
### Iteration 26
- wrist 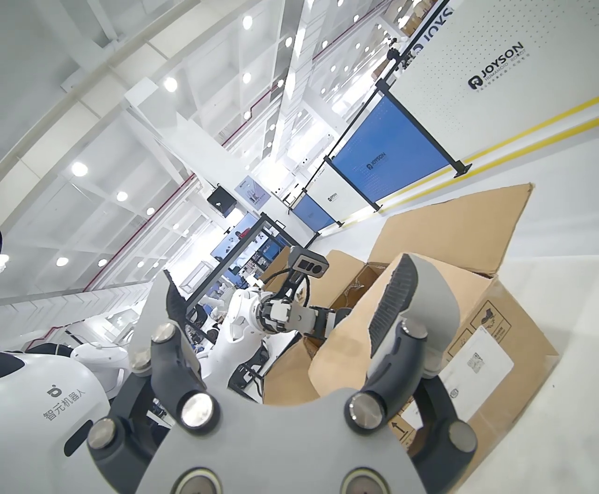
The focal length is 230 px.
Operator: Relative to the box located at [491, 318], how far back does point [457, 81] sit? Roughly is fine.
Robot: about 1313 mm
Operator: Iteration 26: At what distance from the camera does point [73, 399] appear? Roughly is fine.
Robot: about 346 mm

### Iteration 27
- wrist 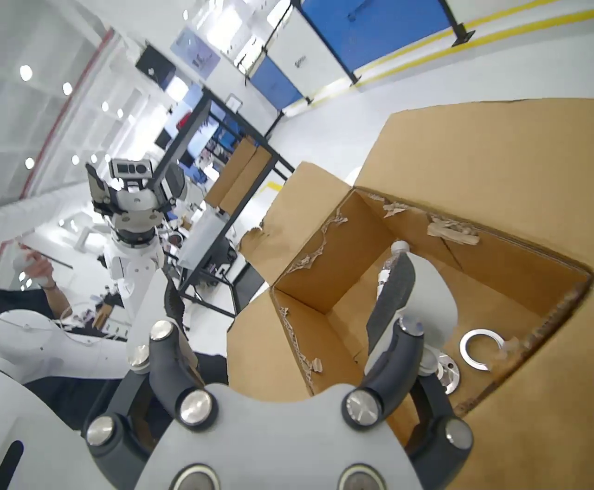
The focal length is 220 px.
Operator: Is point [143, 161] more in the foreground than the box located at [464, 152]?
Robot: no

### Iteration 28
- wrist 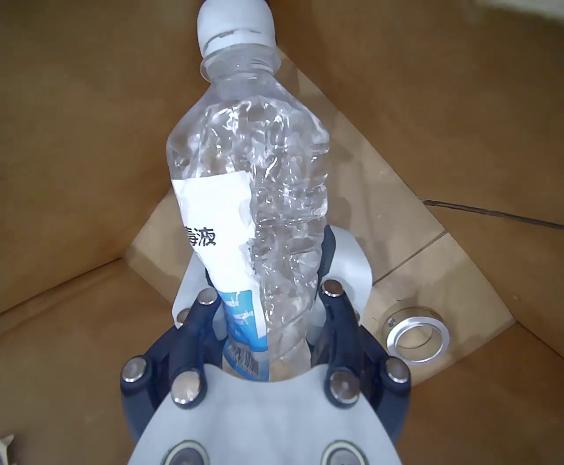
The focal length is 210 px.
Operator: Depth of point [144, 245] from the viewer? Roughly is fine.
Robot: about 199 mm

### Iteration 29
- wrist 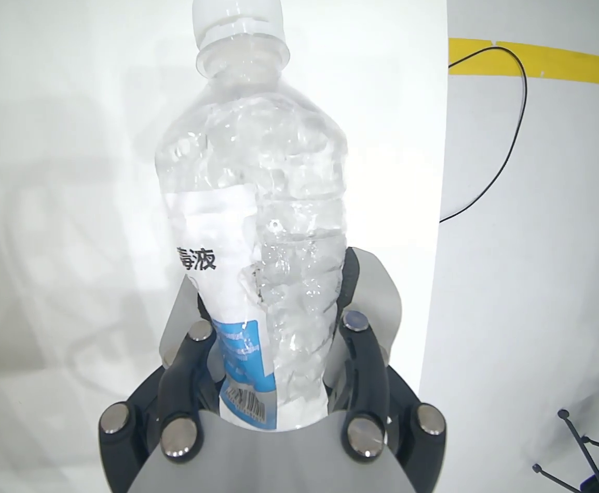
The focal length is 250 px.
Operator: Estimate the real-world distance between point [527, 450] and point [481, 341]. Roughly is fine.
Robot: about 1004 mm
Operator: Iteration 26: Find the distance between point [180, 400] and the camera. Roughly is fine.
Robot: about 67 mm
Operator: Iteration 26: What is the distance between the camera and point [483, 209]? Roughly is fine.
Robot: about 281 mm
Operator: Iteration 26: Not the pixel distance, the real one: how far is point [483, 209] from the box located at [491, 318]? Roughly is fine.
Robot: about 137 mm
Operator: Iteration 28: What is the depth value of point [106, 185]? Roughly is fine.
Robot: about 110 mm
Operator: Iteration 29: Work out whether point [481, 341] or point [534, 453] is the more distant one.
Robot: point [534, 453]
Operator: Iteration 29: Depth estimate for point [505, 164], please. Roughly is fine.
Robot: about 772 mm
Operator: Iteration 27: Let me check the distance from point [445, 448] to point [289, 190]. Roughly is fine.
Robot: about 415 mm
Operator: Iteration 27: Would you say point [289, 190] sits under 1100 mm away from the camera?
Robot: yes
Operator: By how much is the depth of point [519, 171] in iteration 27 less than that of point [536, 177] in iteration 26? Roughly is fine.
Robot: 1120 mm
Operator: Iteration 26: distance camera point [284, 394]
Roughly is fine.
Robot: about 409 mm
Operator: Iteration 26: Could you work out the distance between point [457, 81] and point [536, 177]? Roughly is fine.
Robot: about 896 mm
